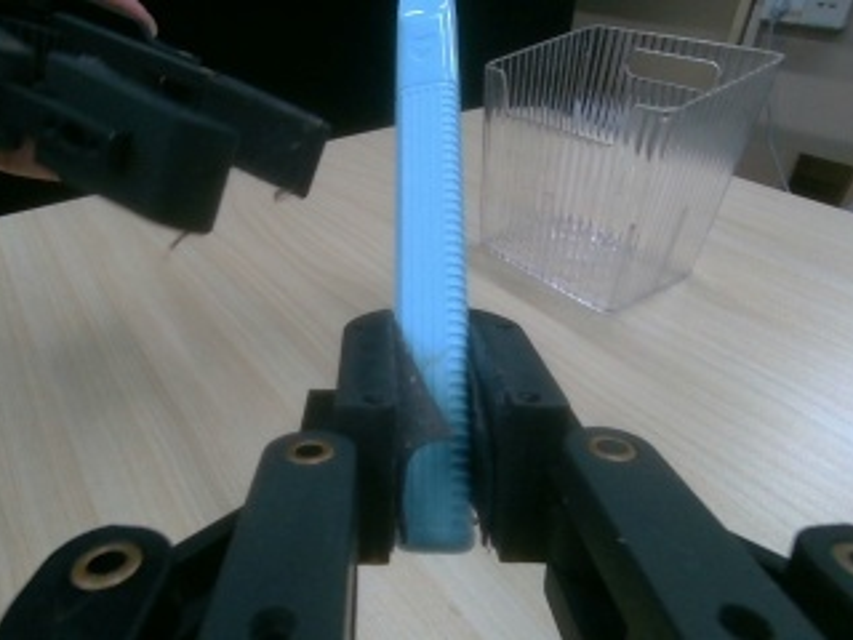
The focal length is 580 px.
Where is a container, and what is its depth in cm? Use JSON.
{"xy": [598, 196], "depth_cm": 27.0}
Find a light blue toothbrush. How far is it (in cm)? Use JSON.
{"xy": [427, 233], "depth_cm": 8.8}
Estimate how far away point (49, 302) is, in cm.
30.9
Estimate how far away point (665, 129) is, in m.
0.237
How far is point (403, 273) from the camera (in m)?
0.087
